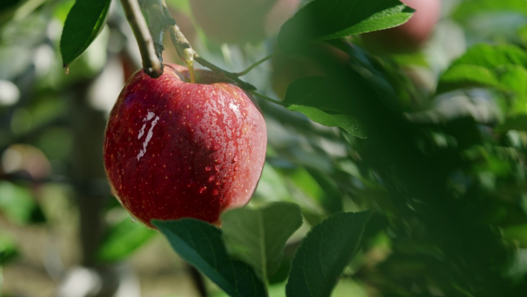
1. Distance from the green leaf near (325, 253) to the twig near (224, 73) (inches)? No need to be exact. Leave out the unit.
4
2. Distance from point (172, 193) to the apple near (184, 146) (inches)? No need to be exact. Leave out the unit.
1
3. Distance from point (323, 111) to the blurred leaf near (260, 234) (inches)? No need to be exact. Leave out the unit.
3
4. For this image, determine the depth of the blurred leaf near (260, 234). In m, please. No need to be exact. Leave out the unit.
0.31
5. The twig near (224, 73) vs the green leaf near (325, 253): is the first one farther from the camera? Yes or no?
Yes.
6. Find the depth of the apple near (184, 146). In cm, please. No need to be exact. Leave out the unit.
34
